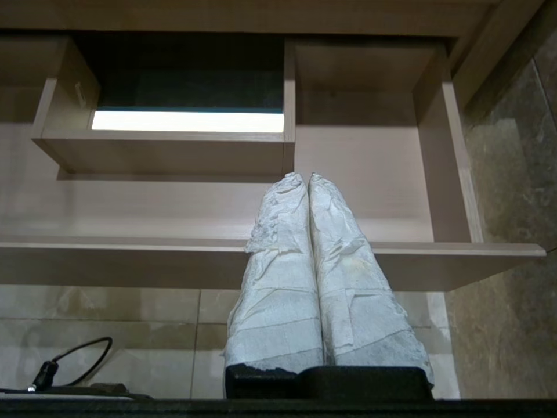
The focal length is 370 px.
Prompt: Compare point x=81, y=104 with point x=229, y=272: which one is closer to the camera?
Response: point x=229, y=272

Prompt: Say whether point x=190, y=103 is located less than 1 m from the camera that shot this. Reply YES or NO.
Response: YES

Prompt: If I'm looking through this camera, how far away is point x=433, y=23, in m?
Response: 0.601 m

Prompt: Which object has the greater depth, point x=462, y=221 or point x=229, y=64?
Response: point x=229, y=64

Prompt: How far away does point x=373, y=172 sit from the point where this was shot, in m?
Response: 0.719 m

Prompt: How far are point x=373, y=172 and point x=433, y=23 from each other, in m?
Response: 0.263 m

